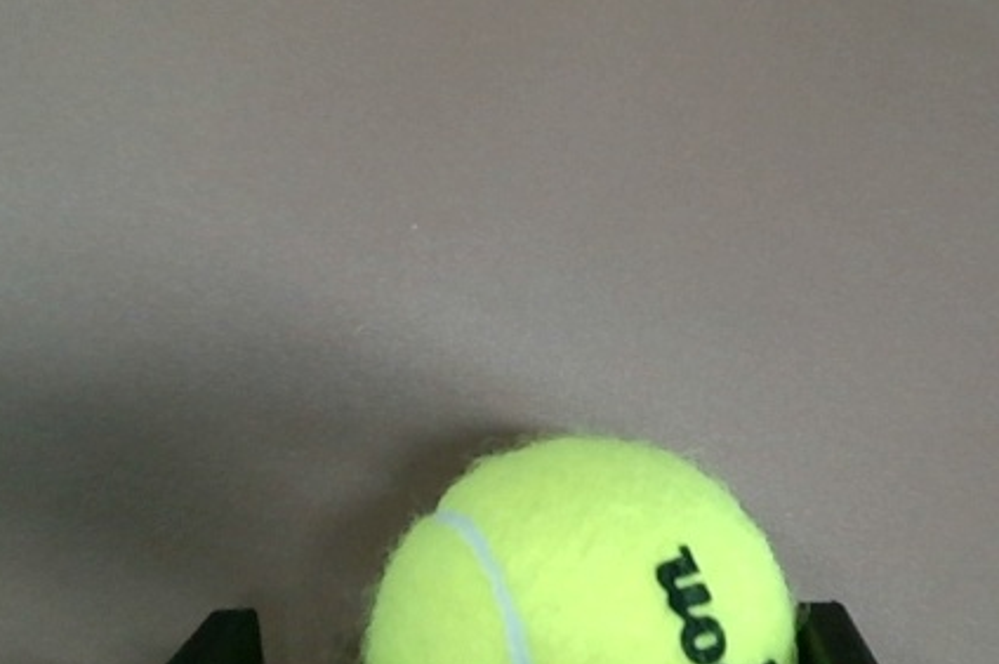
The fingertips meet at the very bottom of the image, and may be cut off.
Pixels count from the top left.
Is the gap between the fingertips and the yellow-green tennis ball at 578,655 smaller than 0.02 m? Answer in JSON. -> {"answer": false}
